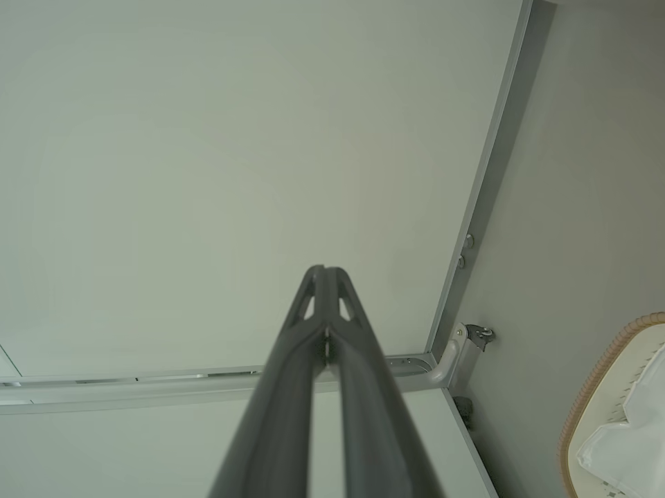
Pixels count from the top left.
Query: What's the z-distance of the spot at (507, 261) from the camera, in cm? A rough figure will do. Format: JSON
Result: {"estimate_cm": 77}
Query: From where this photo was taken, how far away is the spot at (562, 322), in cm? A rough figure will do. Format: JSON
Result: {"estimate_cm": 62}
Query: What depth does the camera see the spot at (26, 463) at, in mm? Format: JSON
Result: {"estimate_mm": 652}
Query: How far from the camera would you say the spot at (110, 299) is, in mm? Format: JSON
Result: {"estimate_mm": 771}
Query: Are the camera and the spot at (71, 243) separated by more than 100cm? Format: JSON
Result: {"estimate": false}
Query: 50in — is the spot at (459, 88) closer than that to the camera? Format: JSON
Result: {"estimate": true}
